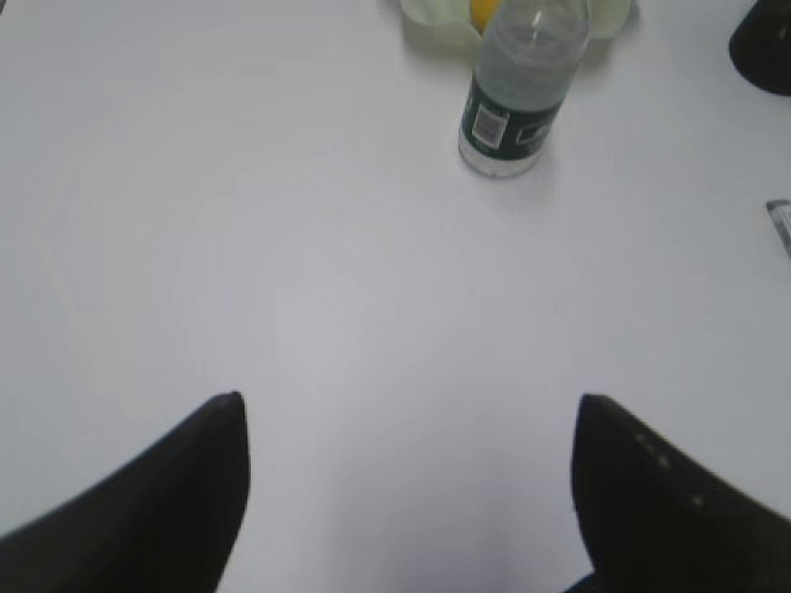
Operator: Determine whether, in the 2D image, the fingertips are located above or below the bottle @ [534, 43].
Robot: Below
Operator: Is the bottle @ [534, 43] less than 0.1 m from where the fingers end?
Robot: No
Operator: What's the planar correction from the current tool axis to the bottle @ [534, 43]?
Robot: Right 0.069 m; up 0.074 m
